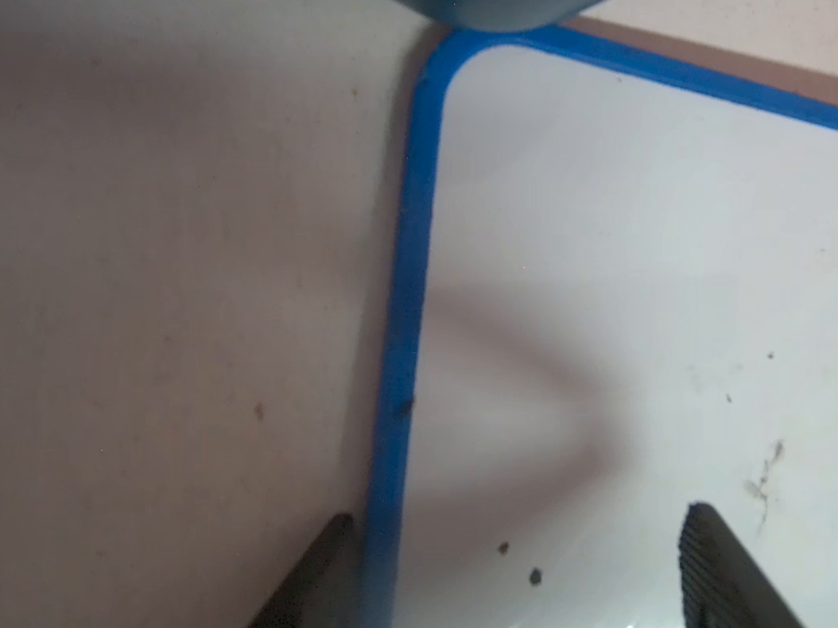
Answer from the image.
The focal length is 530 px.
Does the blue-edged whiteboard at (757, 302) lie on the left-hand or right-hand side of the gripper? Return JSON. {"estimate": "right"}
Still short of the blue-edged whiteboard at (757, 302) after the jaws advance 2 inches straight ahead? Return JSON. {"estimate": true}
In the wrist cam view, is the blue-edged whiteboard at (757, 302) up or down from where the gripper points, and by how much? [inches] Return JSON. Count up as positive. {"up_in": 0.4}
